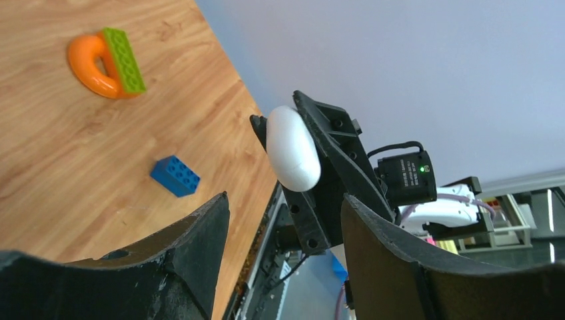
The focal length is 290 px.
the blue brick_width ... 5 centimetres.
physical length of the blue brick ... 7 centimetres.
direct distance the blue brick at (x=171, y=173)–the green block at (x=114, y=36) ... 21 centimetres.
